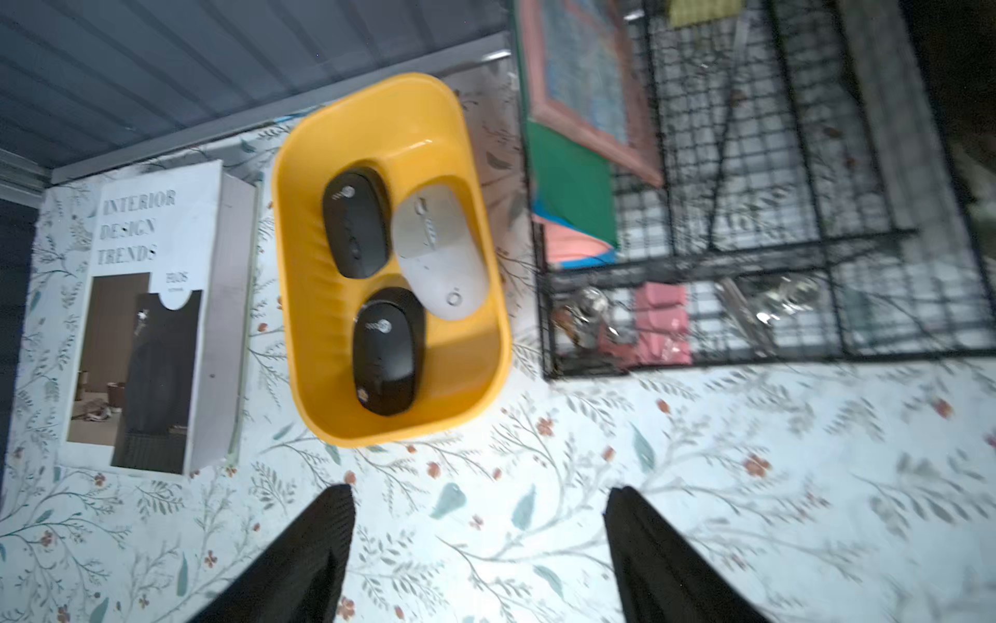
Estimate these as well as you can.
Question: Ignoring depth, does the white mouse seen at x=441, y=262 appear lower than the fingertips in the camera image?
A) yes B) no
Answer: B) no

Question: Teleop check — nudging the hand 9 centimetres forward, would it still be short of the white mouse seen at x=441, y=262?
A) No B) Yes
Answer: B) Yes

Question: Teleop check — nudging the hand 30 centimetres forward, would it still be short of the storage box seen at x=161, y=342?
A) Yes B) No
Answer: B) No

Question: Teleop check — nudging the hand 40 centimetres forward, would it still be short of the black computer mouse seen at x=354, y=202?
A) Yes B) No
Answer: B) No

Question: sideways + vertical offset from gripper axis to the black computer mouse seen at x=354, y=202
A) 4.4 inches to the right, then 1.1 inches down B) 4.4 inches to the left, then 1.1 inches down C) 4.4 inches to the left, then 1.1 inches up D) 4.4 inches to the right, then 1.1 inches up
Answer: C) 4.4 inches to the left, then 1.1 inches up

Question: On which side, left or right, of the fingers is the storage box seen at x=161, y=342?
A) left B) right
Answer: A) left

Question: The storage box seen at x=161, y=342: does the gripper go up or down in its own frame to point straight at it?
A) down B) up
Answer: A) down

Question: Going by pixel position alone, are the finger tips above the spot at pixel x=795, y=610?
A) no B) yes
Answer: B) yes

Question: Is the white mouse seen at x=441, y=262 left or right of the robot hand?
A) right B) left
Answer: B) left

